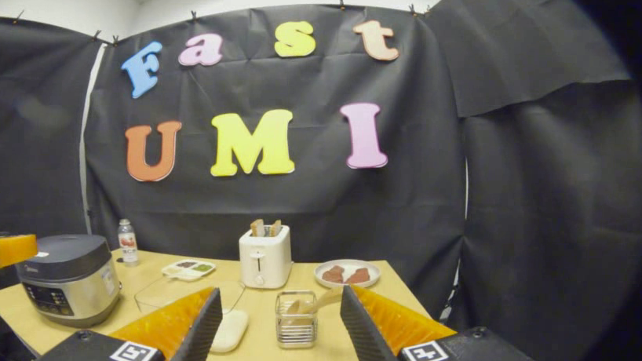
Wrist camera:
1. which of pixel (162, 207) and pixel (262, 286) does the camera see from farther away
pixel (162, 207)
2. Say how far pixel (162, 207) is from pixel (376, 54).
roughly 1278 mm
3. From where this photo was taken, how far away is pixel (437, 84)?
roughly 1005 mm
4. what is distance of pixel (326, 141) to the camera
roughly 1007 mm
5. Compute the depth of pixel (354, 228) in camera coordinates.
roughly 980 mm
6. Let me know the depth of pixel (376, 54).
roughly 1046 mm
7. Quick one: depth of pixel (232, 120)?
roughly 1020 mm
